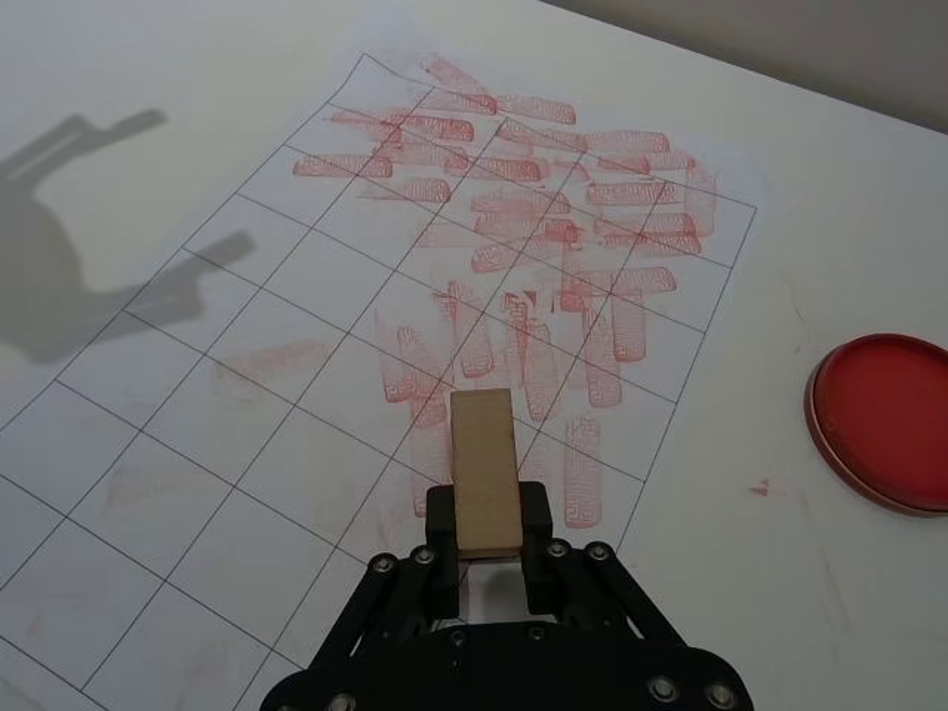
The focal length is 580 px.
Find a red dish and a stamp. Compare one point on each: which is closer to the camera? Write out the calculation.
Red dish: at (879, 424), depth ~ 20.5 cm
Stamp: at (485, 493), depth ~ 16.6 cm
Compare the depths: 16.6 < 20.5
Closer to the camera: stamp
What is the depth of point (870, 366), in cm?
21.3
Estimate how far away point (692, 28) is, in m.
0.309
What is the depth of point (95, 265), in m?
0.224
